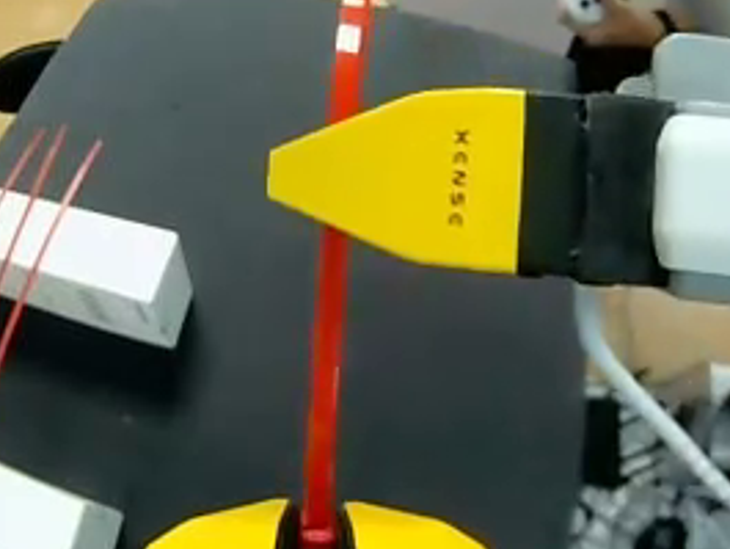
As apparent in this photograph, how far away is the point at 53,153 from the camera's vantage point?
57.6 cm

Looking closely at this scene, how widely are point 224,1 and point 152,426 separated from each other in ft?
1.86

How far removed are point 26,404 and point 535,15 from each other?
1787mm

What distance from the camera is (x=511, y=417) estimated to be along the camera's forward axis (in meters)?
0.53

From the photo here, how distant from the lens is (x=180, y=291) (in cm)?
48.7

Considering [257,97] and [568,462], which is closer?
[568,462]

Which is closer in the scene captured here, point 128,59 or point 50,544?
point 50,544

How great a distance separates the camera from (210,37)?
2.264 feet

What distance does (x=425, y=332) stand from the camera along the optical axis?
0.56 meters

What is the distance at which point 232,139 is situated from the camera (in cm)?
62.1

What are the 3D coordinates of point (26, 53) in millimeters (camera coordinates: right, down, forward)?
(-551, -360, 791)

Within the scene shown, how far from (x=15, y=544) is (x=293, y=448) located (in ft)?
0.81

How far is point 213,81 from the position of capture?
655 millimetres

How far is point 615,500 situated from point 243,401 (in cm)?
97.1

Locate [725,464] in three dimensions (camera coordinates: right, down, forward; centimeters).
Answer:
(74.6, 39.4, 99.2)

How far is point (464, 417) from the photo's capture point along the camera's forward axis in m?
0.52
